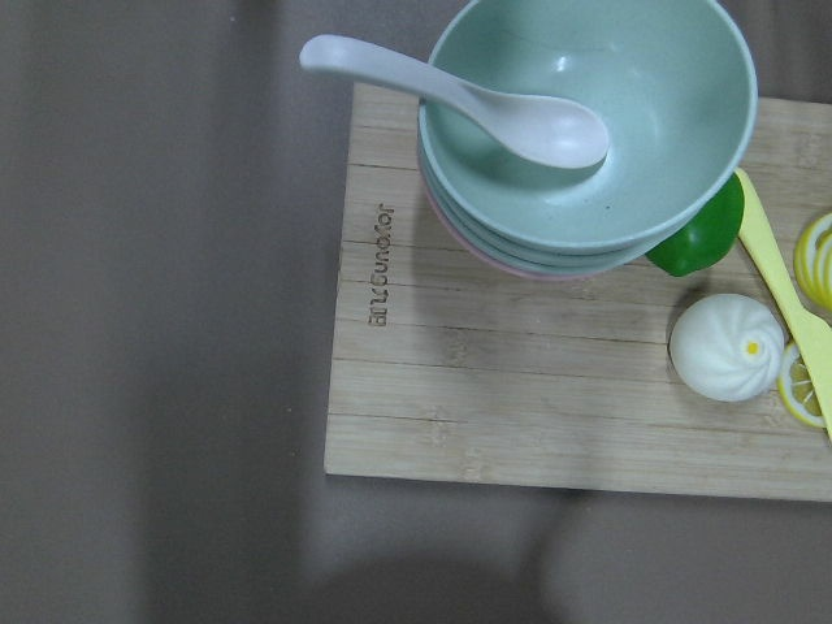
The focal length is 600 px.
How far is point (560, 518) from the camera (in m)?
0.35
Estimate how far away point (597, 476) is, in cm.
34.7
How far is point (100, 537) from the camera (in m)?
0.34
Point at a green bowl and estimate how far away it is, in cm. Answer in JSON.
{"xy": [663, 68], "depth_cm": 27.8}
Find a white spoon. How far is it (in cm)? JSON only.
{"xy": [550, 130], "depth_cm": 29.0}
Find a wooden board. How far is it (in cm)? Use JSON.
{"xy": [495, 377], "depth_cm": 34.7}
